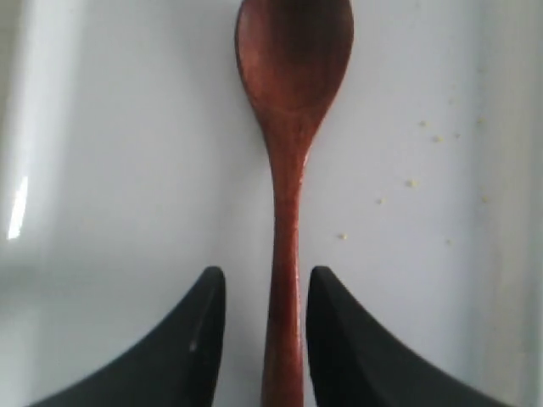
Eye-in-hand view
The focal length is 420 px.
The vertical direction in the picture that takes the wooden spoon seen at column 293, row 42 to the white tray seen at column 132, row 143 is down.
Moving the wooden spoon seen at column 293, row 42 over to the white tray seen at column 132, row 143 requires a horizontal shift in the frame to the left.
